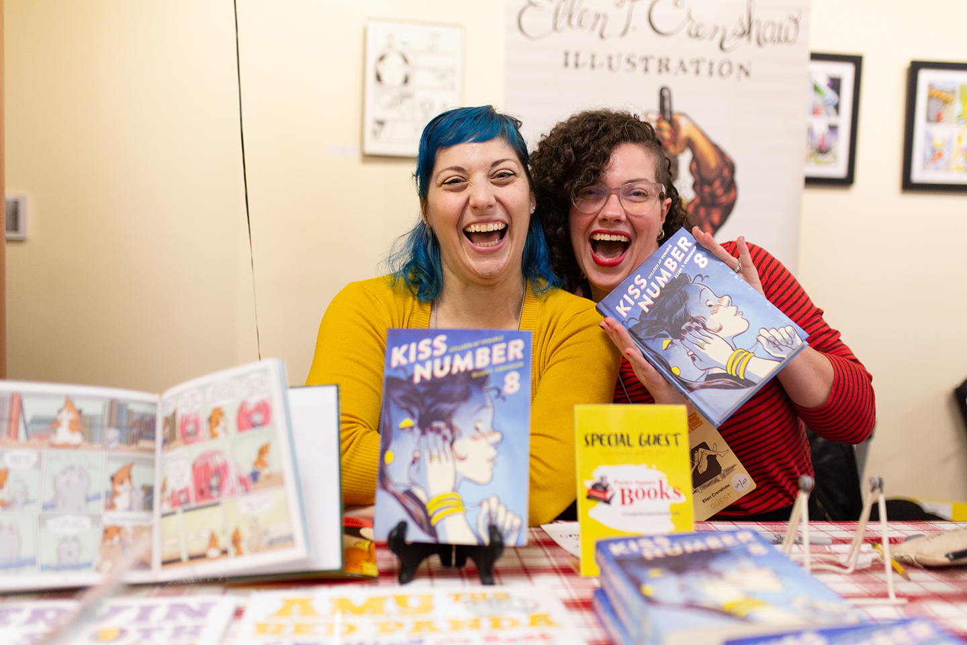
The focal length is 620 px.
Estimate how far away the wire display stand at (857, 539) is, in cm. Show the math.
Opposite edges: (874, 477), (874, 603)
Real span ≈ 16.6 cm
Span in pixels = 603 - 477 = 126 px
Depth = focal length · real span / span in pixels = 620 · 16.6 / 126 = 81.7 cm
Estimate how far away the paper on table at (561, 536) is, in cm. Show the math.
Opposite edges: (541, 527), (579, 527)
Real span ≈ 6.0 cm
Span in pixels = 579 - 541 = 38 px
Depth = focal length · real span / span in pixels = 620 · 6.0 / 38 = 97.9 cm
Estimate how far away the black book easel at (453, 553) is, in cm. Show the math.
Opposite edges: (388, 546), (504, 548)
Real span ≈ 14.4 cm
Span in pixels = √((504 - 388)² + (548 - 546)²) = 116 px
Depth = focal length · real span / span in pixels = 620 · 14.4 / 116 = 77.0 cm
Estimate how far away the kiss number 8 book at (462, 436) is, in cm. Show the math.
Opposite edges: (452, 329), (452, 544)
Real span ≈ 27.5 cm
Span in pixels = 544 - 329 = 215 px
Depth = focal length · real span / span in pixels = 620 · 27.5 / 215 = 79.3 cm
